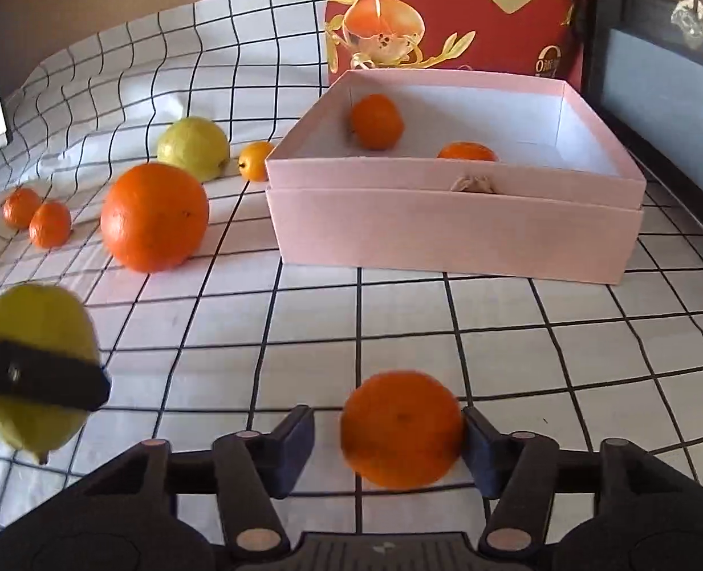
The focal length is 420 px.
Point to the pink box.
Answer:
[452,227]

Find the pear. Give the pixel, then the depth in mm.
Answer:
(39, 315), 126 mm

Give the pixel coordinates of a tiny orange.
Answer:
(255, 160)

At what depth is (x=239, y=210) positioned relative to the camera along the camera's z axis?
0.31m

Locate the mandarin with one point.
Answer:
(402, 429)

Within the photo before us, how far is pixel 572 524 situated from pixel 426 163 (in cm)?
16.5

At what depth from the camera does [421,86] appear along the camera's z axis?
33.9 cm

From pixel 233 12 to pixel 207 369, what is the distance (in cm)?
41.2

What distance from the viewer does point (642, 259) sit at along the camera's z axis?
0.22 metres

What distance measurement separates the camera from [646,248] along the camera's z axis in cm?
23.2

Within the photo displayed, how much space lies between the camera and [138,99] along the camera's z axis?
406 mm

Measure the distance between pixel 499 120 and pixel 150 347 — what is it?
1.067ft

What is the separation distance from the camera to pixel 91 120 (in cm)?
42.8

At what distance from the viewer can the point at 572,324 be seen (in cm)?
19.3

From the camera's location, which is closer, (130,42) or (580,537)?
(580,537)

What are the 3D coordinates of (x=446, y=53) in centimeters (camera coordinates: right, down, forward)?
(7.8, -20.3, 32.4)

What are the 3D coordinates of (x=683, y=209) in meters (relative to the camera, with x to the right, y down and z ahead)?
(0.267, -0.068, 0.265)

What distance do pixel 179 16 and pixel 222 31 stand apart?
0.06 m

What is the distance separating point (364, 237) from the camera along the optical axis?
0.23 meters

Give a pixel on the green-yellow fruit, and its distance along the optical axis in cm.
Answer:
(194, 148), 32.1 cm

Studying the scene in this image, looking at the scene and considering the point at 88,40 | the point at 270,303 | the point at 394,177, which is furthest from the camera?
the point at 88,40
